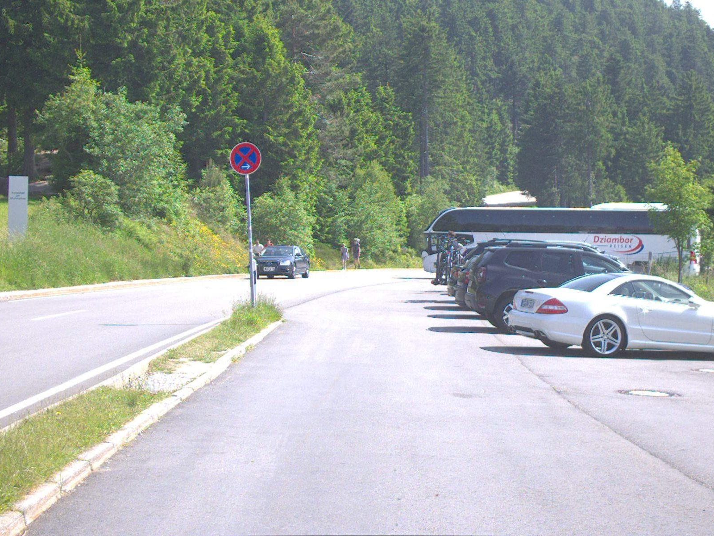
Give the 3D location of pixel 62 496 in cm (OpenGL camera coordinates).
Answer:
(-171, -132, -889)

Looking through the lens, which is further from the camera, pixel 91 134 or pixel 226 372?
pixel 91 134

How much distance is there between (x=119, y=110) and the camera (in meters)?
70.3

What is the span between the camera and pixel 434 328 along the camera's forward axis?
28.1 metres

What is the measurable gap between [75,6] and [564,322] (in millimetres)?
57678

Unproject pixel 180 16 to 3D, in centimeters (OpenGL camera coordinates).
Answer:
(-915, 1295, -7920)

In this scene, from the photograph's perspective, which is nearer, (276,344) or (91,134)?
(276,344)

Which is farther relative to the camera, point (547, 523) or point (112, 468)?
point (112, 468)

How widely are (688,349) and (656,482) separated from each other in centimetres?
1372

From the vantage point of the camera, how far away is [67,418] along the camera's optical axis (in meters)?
12.2

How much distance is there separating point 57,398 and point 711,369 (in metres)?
10.7

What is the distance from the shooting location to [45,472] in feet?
29.5

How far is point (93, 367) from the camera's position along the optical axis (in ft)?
60.4

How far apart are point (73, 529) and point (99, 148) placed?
61.0m

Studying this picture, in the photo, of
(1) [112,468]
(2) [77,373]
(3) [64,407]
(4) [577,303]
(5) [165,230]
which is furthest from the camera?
(5) [165,230]

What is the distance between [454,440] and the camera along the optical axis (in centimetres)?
1248

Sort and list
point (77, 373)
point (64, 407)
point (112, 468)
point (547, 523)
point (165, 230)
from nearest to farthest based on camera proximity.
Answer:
point (547, 523), point (112, 468), point (64, 407), point (77, 373), point (165, 230)

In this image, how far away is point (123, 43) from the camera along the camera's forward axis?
261 feet

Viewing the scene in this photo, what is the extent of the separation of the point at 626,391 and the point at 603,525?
9.16 meters

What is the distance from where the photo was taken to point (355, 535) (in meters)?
8.10

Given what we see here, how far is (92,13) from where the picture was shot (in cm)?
7783

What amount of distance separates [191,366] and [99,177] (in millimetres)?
47157

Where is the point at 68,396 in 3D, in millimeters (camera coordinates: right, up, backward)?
(-2816, -1245, -14903)
